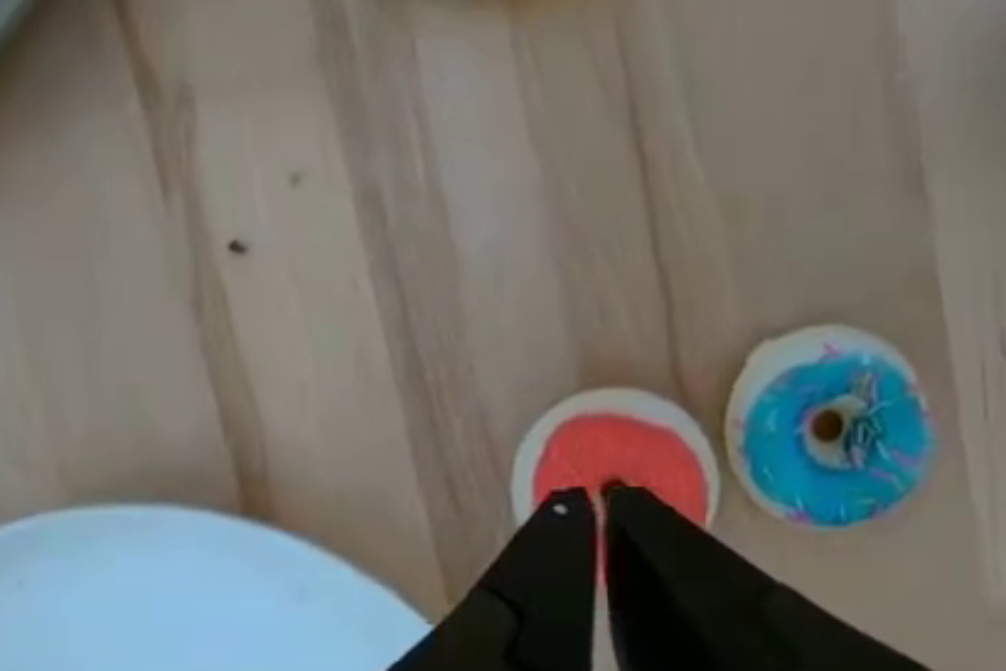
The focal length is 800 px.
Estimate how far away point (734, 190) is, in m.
0.199
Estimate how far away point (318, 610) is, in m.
0.206
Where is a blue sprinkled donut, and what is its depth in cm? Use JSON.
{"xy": [830, 416], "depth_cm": 19.0}
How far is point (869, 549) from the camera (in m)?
0.208
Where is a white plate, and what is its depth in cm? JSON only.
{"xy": [102, 593], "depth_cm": 20.5}
